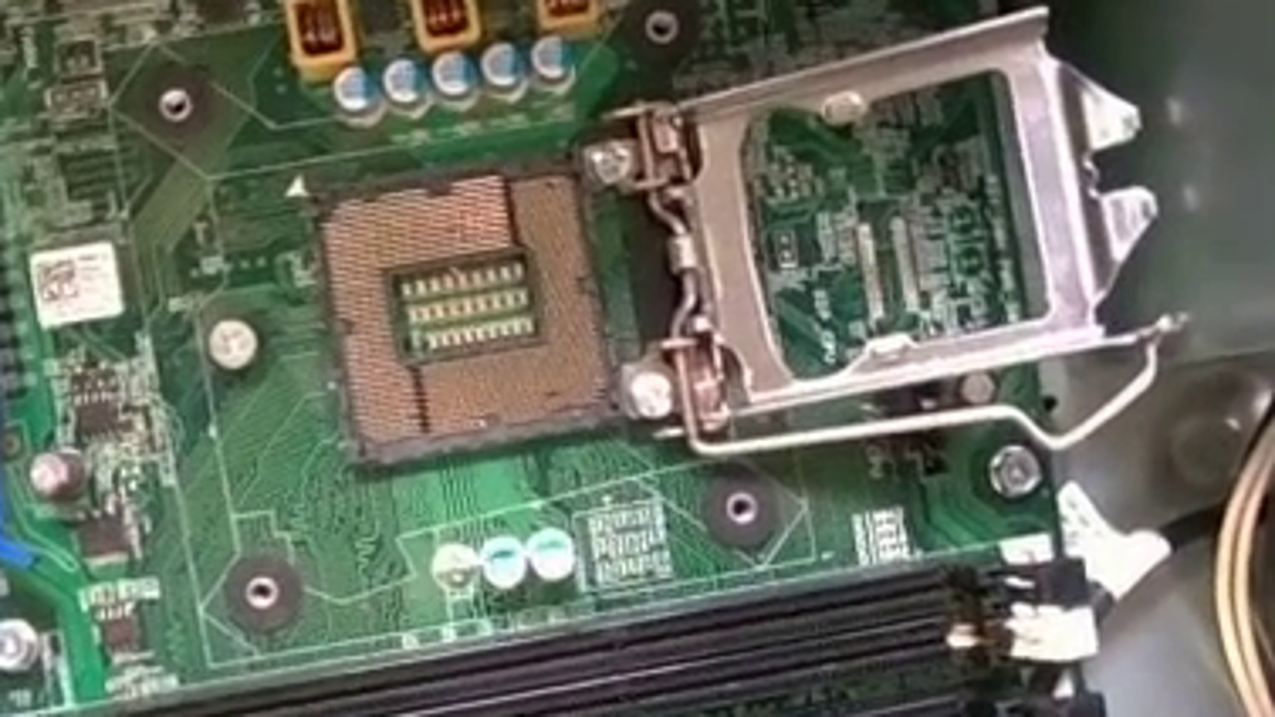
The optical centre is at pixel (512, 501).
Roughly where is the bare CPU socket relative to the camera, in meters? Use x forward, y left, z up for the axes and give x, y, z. [0.205, 0.008, 0.031]
